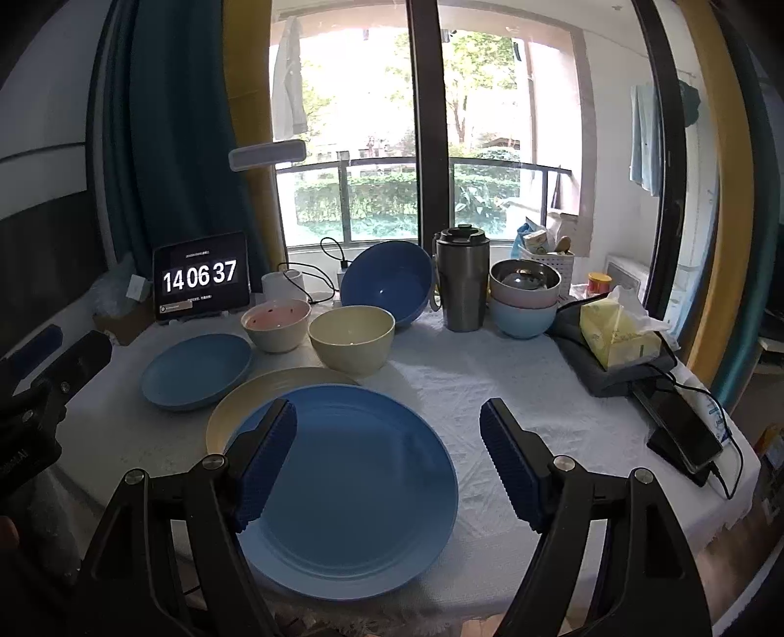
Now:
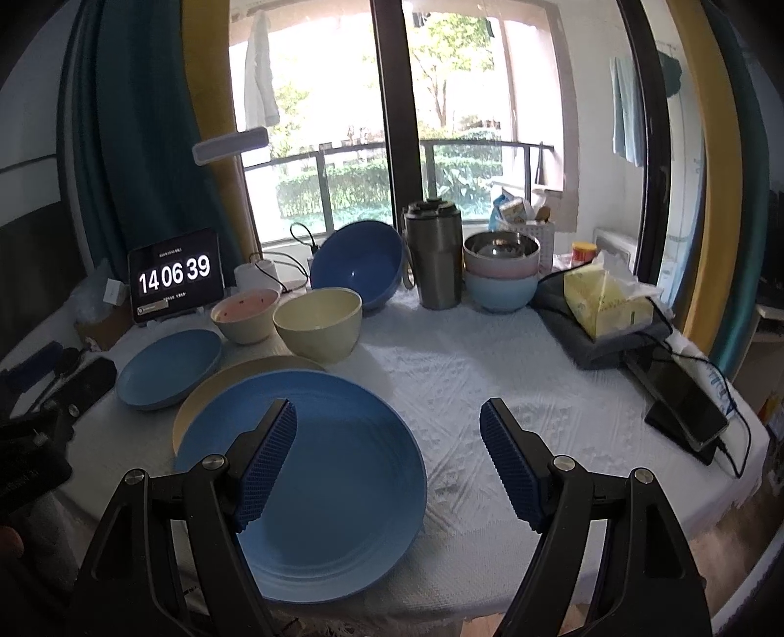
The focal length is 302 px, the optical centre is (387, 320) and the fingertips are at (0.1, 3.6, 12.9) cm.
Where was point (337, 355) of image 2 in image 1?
[368, 370]
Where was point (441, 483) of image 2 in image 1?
[468, 493]
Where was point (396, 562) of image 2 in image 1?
[430, 563]
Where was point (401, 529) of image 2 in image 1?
[433, 535]
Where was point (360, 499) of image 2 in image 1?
[396, 504]
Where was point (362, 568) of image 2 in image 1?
[396, 569]
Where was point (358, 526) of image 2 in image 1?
[395, 529]
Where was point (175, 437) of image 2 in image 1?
[209, 442]
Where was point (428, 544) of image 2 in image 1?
[457, 546]
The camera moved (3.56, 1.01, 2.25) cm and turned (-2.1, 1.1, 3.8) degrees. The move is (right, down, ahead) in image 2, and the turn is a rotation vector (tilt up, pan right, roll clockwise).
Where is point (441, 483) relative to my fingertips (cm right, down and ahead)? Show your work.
Match in image 1: (468, 493)
Lens distortion: too large to triangulate
Depth: about 22.7 cm
Right of the camera: about 4.6 cm
Down from the camera: about 13.9 cm
From the fingertips = (right, down, depth) - fingertips = (4.6, 13.9, 22.7) - (0.1, 3.6, 12.9) = (4.5, 10.3, 9.8) cm
Would closing now pinch that exact spot? no
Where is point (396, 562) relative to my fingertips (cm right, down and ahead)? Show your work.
Match in image 1: (430, 563)
Lens distortion: too large to triangulate
Depth: about 14.3 cm
Right of the camera: about 0.5 cm
Down from the camera: about 15.1 cm
From the fingertips = (right, down, depth) - fingertips = (0.5, 15.1, 14.3) - (0.1, 3.6, 12.9) = (0.4, 11.5, 1.4) cm
Would closing now pinch that exact spot? no
